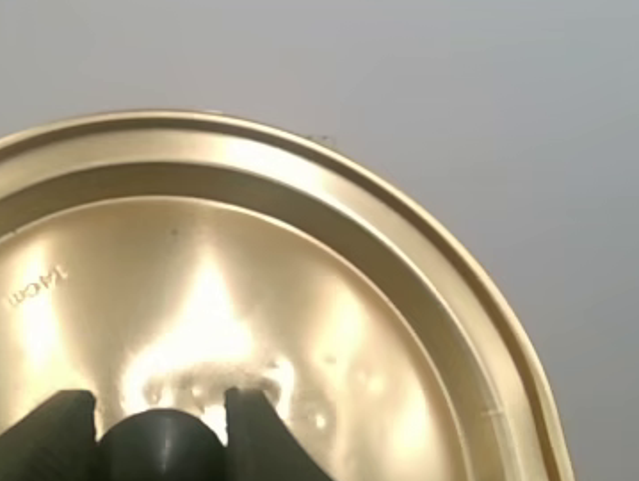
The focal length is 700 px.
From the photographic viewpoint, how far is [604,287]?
0.397 meters

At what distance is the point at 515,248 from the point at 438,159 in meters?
0.065

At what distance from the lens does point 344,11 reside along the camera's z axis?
1.142ft

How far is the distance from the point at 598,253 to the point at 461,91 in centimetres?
11.7

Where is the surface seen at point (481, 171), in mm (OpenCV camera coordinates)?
(82, -35, 369)

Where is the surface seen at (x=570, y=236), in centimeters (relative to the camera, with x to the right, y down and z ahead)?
(13.2, -0.2, 38.6)

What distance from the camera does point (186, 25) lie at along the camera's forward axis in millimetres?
336

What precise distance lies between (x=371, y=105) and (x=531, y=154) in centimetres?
8.8

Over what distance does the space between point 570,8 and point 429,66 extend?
0.077 metres

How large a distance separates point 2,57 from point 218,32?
0.106 meters

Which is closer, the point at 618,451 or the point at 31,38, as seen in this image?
the point at 31,38

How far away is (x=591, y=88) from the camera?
1.225 ft

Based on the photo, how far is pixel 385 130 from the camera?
356 millimetres

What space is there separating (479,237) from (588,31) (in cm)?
11.7

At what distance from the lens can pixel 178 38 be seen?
336 millimetres

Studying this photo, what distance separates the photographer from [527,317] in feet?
1.284

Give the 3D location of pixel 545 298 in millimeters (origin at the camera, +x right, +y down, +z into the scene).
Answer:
(121, 32, 392)

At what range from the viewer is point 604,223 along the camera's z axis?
1.270ft

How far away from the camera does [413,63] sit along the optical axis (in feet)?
1.170
